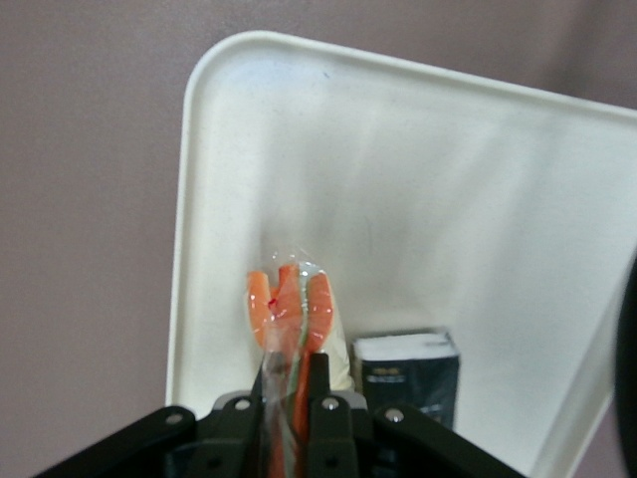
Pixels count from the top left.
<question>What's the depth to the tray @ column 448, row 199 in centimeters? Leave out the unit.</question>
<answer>19.5</answer>
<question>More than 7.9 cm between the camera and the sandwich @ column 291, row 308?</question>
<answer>yes</answer>
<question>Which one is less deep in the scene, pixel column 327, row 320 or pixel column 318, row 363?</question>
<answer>pixel column 318, row 363</answer>
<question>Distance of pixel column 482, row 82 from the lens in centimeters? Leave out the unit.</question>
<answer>17.7</answer>
